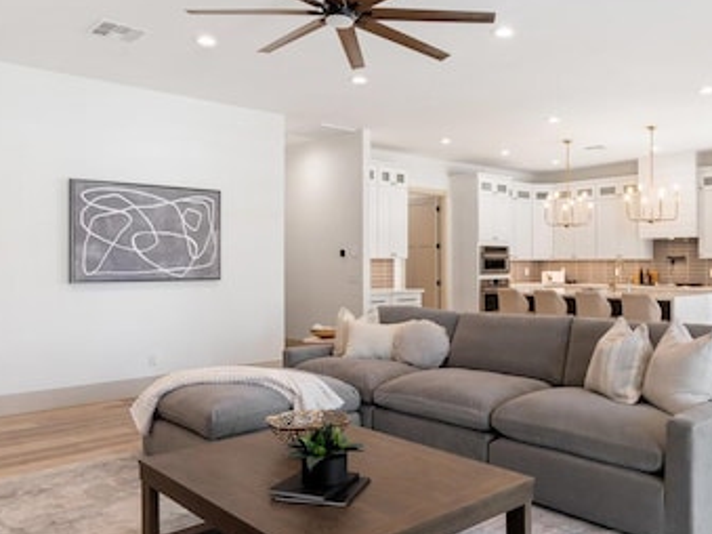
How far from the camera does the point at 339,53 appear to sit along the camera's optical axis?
4986mm

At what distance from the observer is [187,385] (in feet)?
13.2

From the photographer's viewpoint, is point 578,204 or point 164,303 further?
point 578,204

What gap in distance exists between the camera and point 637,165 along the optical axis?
951cm

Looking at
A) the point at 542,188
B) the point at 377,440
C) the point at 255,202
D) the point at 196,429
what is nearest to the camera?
the point at 377,440

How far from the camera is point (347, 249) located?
25.9 feet

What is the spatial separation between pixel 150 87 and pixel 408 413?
13.4 feet

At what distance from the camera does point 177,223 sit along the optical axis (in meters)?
6.42

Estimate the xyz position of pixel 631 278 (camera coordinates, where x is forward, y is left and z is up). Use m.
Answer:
(9.78, -4.43, -0.18)

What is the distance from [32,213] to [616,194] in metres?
7.90

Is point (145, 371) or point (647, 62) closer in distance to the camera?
point (647, 62)

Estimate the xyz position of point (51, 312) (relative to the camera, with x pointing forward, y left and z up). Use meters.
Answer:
(5.79, 2.58, -0.38)

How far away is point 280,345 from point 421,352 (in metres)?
2.92

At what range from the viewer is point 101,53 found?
520cm

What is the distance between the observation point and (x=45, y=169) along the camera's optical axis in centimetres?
575

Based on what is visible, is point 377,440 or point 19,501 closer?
point 377,440

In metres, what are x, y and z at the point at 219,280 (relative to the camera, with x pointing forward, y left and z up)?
(6.76, 1.37, -0.13)

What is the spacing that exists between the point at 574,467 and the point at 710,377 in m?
0.81

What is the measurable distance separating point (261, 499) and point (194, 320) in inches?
175

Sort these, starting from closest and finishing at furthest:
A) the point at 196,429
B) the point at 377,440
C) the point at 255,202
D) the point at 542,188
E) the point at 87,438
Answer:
1. the point at 377,440
2. the point at 196,429
3. the point at 87,438
4. the point at 255,202
5. the point at 542,188

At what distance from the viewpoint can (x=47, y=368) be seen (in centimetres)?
577

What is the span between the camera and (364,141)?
7729mm

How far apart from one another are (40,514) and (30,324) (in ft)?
8.67
